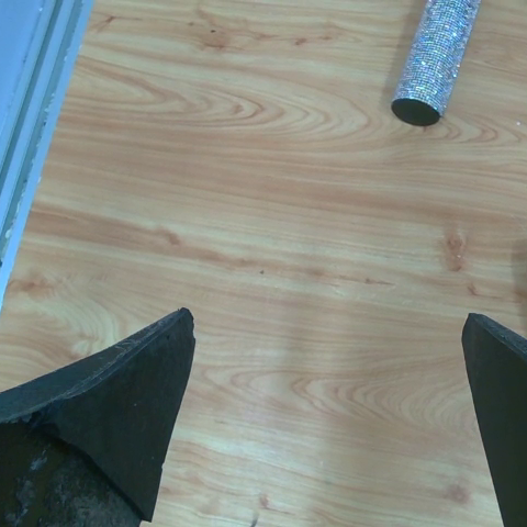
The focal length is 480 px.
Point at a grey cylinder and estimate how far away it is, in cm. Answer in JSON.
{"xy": [445, 27], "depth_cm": 34.8}
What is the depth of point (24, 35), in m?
0.422
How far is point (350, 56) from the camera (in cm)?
38.4
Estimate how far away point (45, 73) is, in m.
0.414
